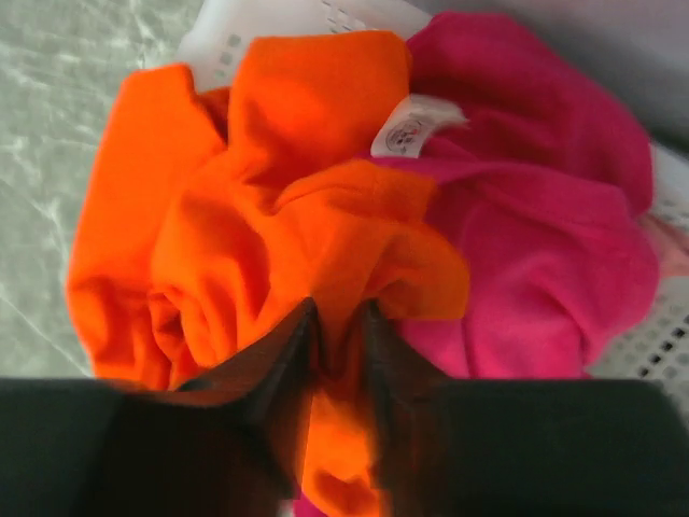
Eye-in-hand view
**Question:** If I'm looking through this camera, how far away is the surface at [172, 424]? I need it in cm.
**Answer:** 4.5 centimeters from the camera.

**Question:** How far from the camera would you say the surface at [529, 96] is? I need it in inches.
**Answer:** Somewhere near 7.3 inches.

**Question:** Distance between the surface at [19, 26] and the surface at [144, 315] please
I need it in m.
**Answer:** Roughly 0.307 meters in a straight line.

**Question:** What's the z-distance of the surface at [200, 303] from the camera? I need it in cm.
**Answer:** Around 19.0 centimeters.

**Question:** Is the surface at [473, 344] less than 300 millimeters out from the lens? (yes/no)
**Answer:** yes

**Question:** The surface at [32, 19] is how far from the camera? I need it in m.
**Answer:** Roughly 0.363 meters from the viewpoint.

